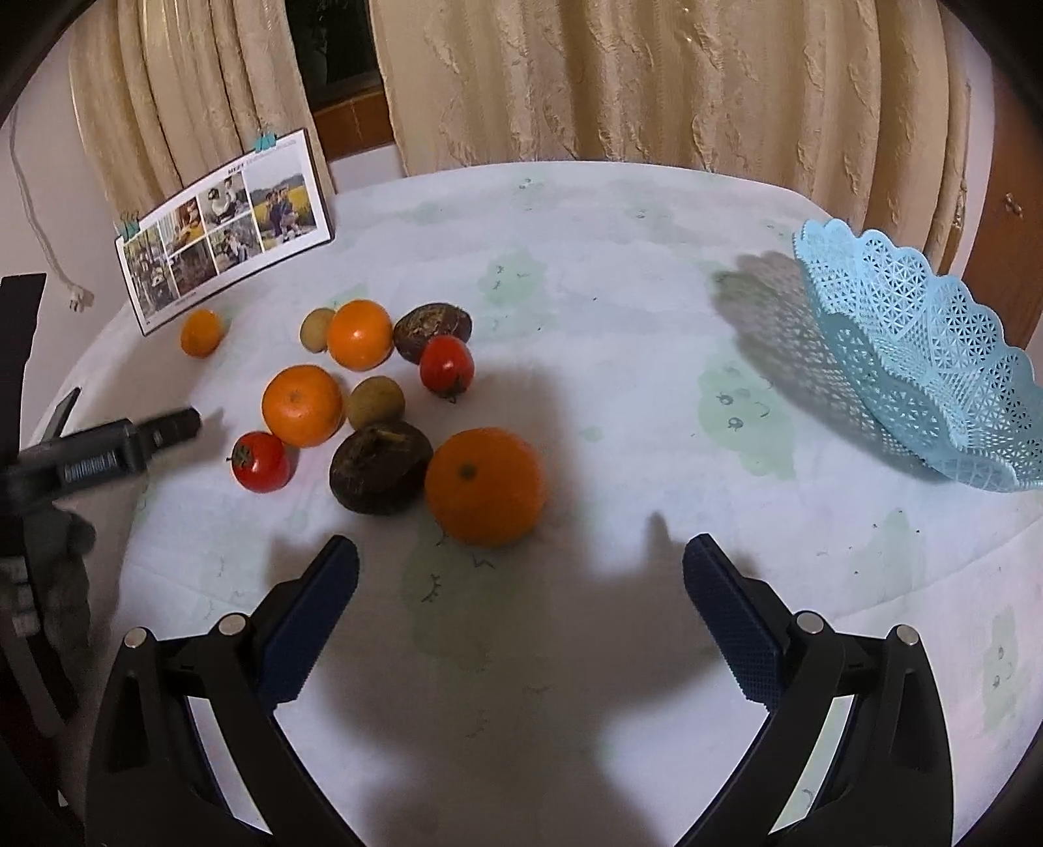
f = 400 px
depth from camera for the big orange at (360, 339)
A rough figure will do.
Roughly 8 inches

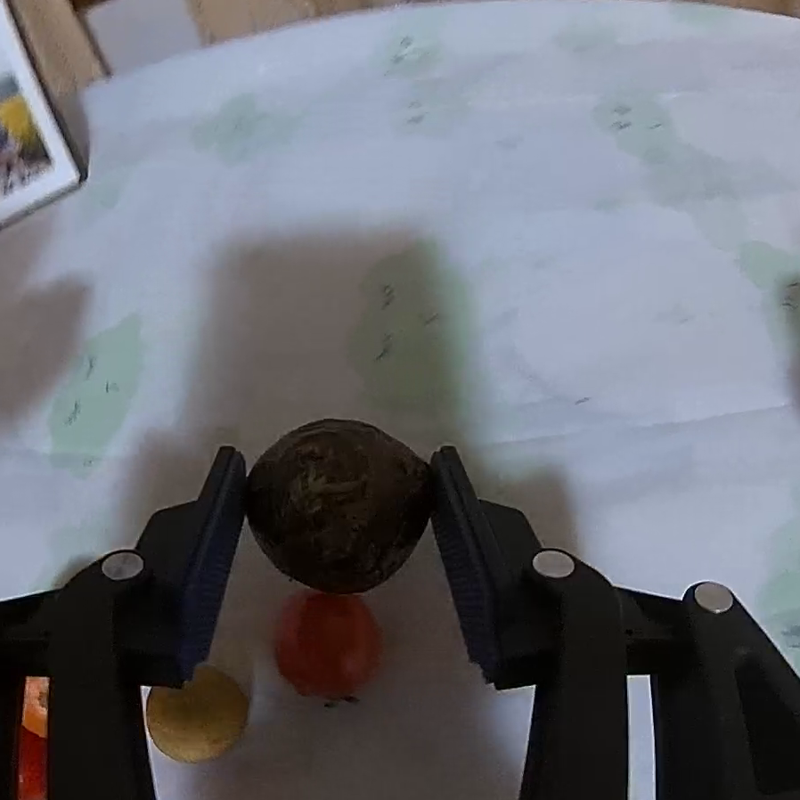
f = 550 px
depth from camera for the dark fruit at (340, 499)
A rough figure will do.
Roughly 4 inches

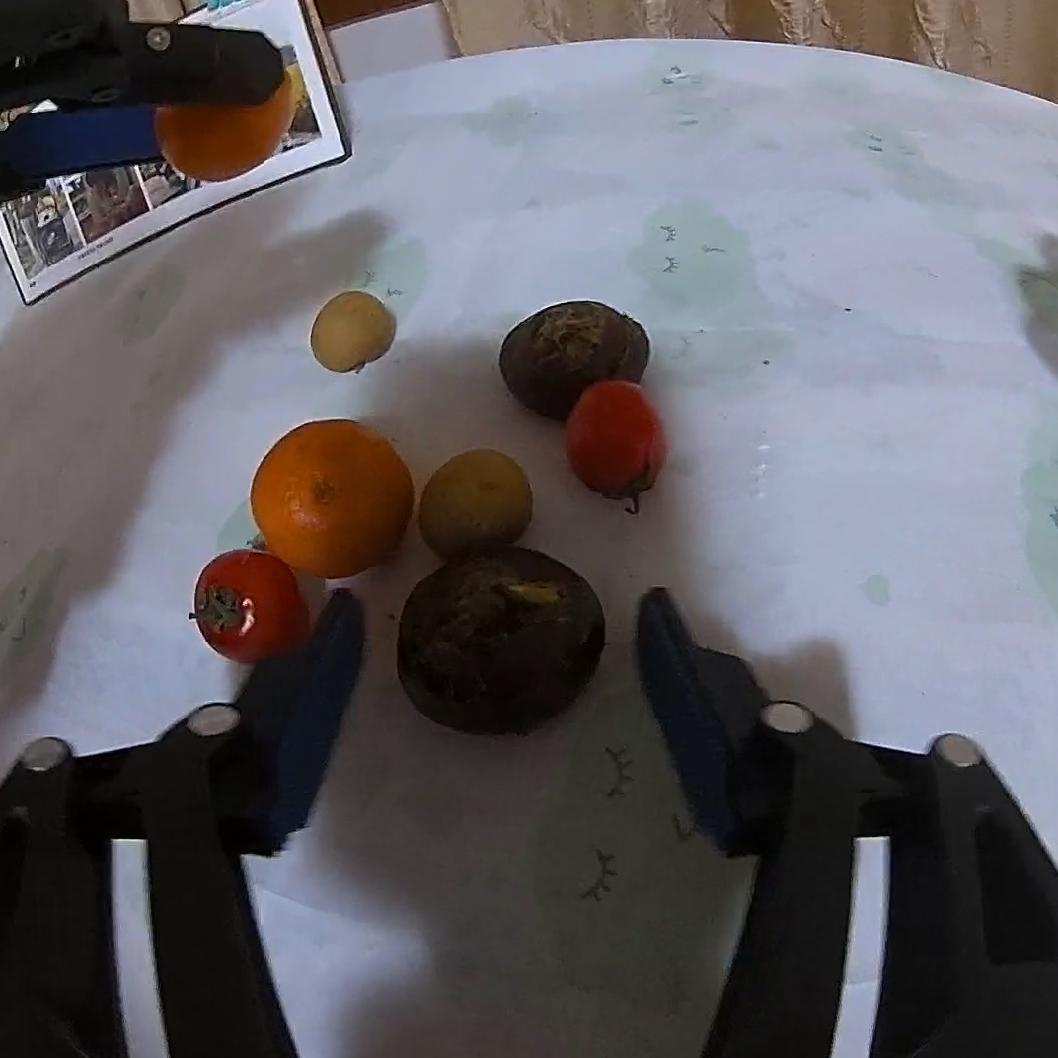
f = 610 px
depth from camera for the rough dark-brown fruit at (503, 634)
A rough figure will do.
Roughly 4 inches

